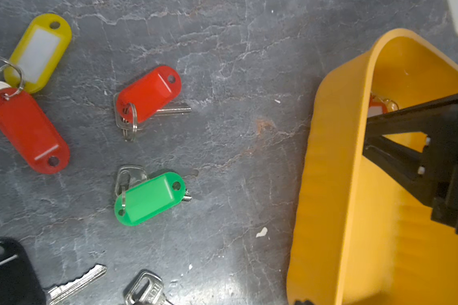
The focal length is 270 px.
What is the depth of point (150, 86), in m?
0.183
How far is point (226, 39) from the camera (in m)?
0.213
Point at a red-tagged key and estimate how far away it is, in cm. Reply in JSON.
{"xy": [17, 113], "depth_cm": 14.6}
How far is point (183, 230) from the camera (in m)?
0.195
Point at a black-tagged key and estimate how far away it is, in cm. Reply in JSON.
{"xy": [6, 272], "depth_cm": 14.8}
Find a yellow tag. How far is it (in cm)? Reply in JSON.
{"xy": [43, 43], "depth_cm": 15.5}
